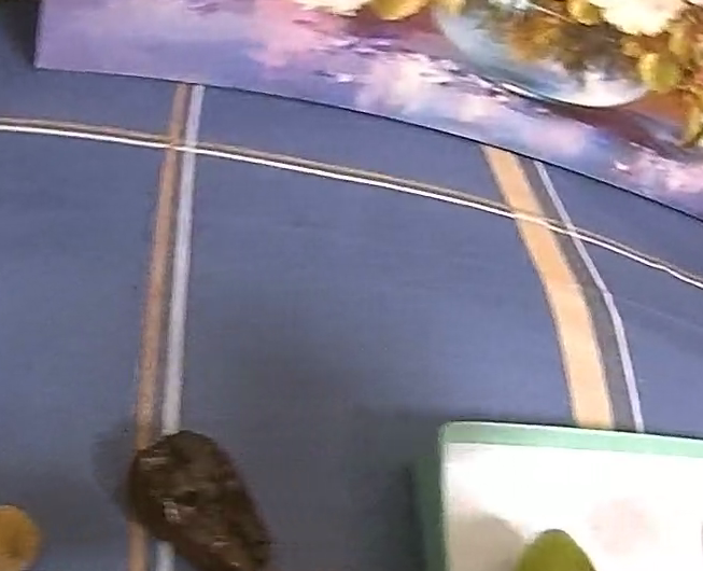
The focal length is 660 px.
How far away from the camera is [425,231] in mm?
361

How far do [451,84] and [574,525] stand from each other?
28.3 centimetres

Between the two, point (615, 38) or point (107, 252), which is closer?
point (107, 252)

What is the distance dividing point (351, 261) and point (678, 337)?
0.736ft

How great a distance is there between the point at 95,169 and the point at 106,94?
0.239 ft

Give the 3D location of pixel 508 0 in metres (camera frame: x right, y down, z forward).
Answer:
(0.099, -0.186, 0.387)

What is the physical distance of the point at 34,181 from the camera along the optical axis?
296mm

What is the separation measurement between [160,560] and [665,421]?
0.910 ft

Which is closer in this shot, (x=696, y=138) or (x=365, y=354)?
(x=365, y=354)

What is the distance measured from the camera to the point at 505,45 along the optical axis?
0.41 metres

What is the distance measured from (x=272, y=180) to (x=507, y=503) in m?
0.20

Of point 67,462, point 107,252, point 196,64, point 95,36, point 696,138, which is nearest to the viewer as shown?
point 67,462

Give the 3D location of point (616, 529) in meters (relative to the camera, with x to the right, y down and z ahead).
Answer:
(0.128, 0.110, 0.279)

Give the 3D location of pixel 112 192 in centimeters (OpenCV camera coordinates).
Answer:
(-11.4, -4.9, 30.5)

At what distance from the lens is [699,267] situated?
0.47m

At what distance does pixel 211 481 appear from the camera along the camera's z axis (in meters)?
0.20

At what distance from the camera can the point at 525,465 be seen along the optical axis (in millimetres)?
281

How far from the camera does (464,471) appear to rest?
10.62 inches

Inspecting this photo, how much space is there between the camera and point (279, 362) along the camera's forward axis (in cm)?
27.4

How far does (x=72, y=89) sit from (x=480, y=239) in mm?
251

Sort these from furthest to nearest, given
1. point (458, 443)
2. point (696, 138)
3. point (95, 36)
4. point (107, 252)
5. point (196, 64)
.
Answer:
point (696, 138) → point (196, 64) → point (95, 36) → point (107, 252) → point (458, 443)

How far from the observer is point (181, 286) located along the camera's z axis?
28.2 cm
